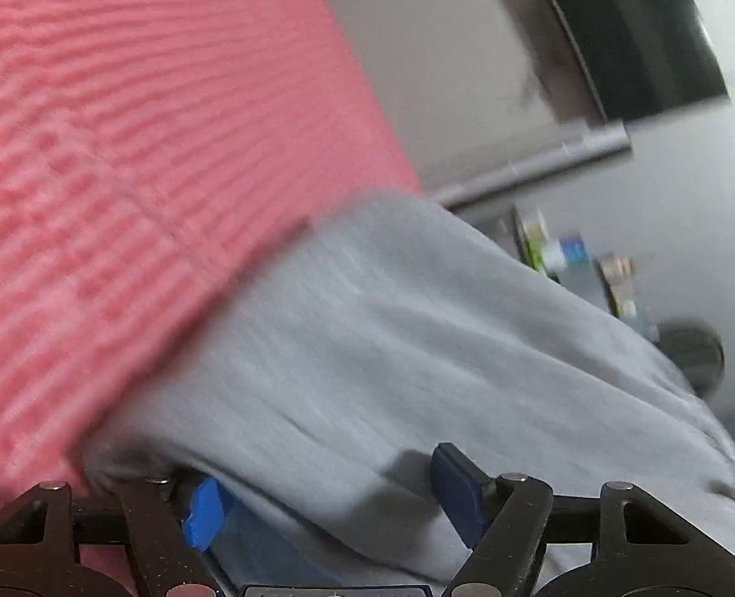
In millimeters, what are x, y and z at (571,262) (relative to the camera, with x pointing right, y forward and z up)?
(751, 1693, 145)

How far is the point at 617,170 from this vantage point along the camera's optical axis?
1.576m

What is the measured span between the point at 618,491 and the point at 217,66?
0.967 feet

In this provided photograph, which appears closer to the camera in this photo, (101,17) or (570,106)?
(101,17)

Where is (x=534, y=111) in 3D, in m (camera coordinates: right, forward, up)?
(0.614, 1.637, 0.694)

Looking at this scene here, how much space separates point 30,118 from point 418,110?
1.728m

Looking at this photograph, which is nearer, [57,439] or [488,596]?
[488,596]

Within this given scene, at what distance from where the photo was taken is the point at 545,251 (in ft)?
5.573

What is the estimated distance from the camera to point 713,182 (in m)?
1.484

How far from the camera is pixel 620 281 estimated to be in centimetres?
168.7

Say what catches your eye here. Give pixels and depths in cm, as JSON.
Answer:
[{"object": "dark screen", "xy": [623, 9], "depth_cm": 129.5}, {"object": "pink ribbed bedspread", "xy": [8, 171], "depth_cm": 13.2}]

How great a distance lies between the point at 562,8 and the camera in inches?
53.32

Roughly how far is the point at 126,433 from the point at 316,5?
0.500 m

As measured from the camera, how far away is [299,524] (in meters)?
0.127

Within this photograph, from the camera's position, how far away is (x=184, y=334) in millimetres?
188

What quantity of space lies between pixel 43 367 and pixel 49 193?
0.211 feet

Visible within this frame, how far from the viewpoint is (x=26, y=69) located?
143 millimetres

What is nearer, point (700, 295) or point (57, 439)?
point (57, 439)
